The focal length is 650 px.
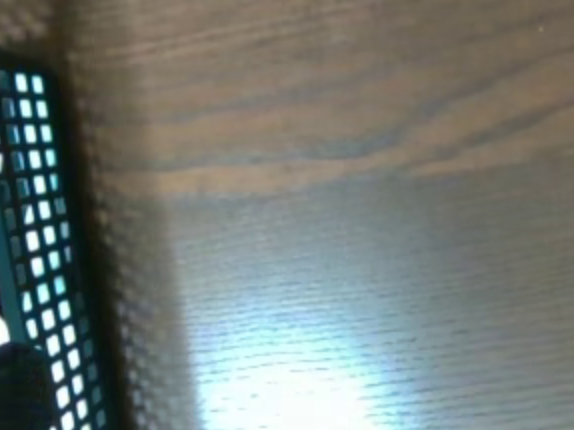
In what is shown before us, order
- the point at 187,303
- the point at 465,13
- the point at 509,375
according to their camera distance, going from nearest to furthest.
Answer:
the point at 465,13 → the point at 509,375 → the point at 187,303

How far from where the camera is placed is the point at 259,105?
328 millimetres

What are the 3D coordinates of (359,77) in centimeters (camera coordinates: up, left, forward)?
(6.8, -3.6, 31.5)

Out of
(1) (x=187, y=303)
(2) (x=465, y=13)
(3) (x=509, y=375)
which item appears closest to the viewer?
(2) (x=465, y=13)

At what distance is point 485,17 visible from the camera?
0.30 m

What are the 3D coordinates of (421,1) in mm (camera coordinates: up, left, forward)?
(104, -65, 303)

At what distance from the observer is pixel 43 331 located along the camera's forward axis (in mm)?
301

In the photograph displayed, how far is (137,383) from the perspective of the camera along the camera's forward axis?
1.198ft

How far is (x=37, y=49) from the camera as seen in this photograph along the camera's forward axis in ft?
1.15

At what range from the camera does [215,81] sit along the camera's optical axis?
0.33m

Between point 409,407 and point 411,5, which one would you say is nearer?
point 411,5

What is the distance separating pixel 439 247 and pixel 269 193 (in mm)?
90

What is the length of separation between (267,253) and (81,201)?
105 millimetres

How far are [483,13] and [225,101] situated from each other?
0.14 meters

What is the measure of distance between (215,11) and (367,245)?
141mm

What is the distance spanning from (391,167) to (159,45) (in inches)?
5.31

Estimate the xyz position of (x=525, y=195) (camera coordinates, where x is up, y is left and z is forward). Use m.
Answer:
(0.010, -0.115, 0.305)

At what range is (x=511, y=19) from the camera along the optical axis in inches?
11.61

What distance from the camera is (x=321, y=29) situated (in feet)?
1.04

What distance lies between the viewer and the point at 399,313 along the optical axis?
1.075 ft

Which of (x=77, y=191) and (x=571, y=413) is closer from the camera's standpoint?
(x=571, y=413)

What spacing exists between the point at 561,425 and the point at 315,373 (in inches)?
4.91

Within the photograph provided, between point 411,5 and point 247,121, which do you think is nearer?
point 411,5
